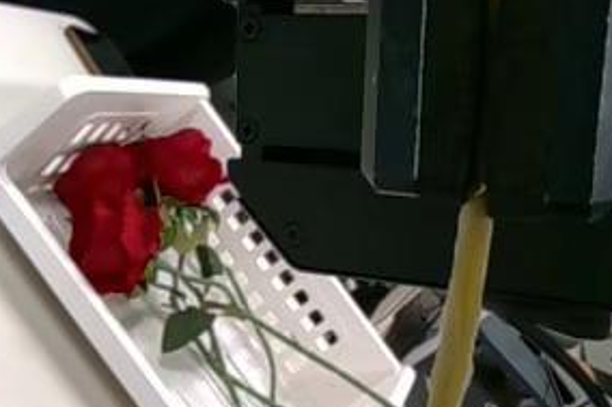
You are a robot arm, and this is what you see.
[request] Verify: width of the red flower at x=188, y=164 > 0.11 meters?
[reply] No.
